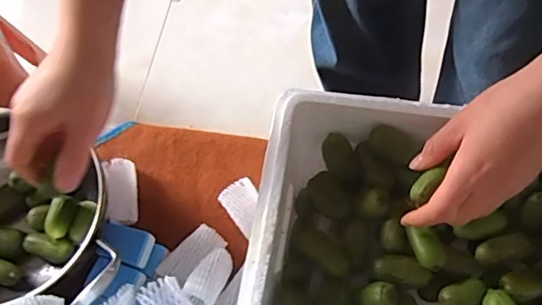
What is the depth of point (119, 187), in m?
0.53
